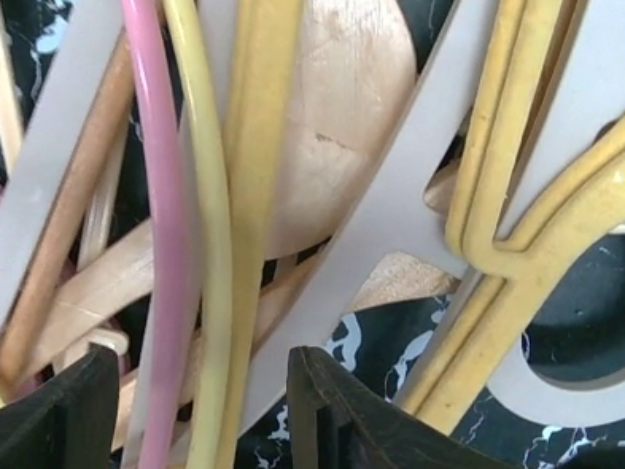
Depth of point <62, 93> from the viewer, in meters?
0.180
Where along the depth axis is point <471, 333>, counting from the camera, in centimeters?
19.3
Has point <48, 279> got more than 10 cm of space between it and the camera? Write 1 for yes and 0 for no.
1
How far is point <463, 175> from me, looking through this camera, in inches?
7.1
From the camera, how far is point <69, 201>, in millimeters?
188
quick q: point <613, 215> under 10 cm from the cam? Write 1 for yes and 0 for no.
0
